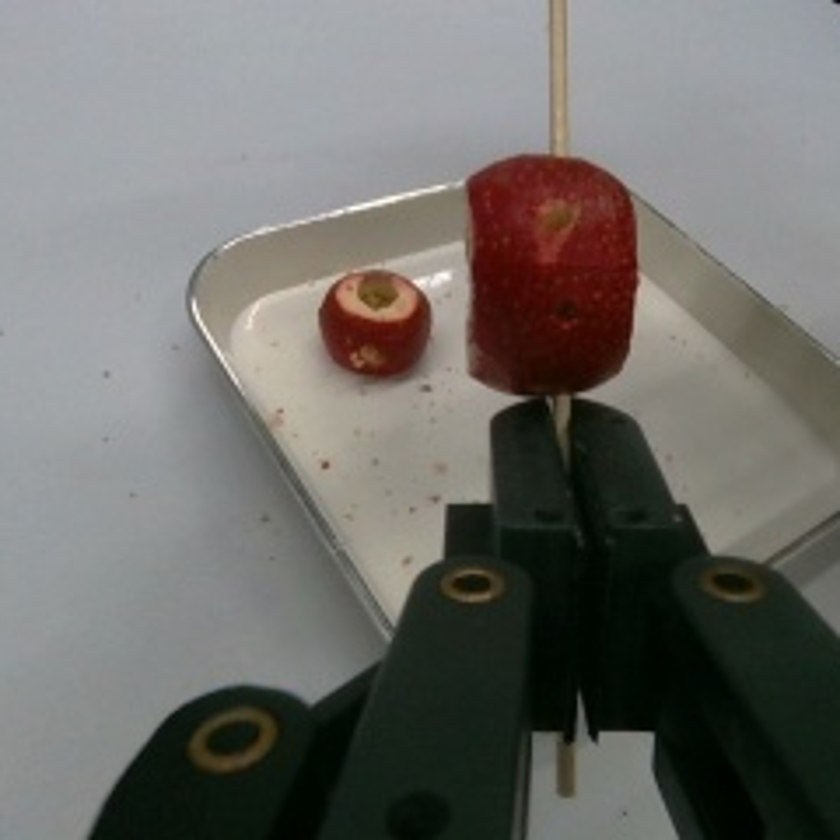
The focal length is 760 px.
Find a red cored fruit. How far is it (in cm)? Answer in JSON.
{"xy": [372, 309], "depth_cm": 19.6}
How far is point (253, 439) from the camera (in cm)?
18.7
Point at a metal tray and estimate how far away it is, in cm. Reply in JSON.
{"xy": [771, 432], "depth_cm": 21.3}
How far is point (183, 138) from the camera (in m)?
0.271
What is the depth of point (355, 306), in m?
0.194
